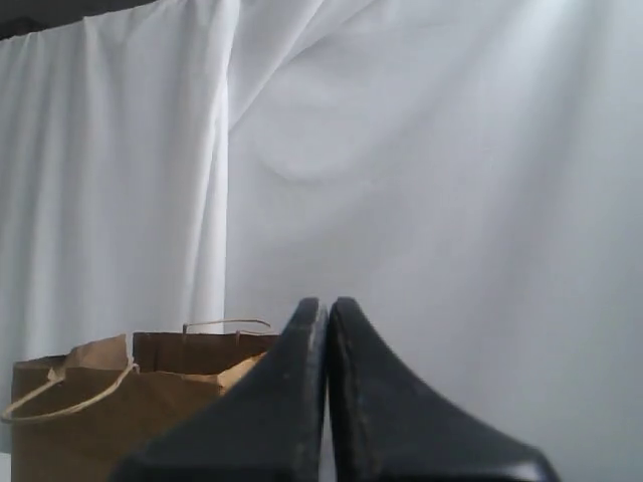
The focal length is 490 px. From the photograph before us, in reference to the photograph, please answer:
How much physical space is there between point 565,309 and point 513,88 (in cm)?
31.9

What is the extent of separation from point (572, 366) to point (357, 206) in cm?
37.6

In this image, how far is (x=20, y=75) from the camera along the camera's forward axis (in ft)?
3.334

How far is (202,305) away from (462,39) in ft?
1.950

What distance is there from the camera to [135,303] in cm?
90.7

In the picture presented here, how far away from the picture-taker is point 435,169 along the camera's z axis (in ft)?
2.464

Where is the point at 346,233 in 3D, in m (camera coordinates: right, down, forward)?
(0.042, 0.020, 0.797)

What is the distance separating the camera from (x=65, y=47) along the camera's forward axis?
983 millimetres

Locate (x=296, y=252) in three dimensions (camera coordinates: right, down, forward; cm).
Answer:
(-3.9, 5.3, 82.6)

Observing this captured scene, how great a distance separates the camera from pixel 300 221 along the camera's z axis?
826mm

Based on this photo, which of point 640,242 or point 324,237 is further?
point 324,237

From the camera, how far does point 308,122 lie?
0.826 metres

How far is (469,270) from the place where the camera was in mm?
730

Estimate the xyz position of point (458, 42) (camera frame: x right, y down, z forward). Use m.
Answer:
(0.207, -0.267, 0.747)

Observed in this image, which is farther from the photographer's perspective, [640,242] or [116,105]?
[116,105]

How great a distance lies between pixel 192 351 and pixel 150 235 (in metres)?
0.418

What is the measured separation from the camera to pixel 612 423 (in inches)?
25.98

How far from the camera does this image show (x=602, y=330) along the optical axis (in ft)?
2.192

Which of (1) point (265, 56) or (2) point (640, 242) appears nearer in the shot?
(2) point (640, 242)

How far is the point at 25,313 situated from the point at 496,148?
0.911 meters

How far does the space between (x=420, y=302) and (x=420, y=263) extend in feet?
0.195
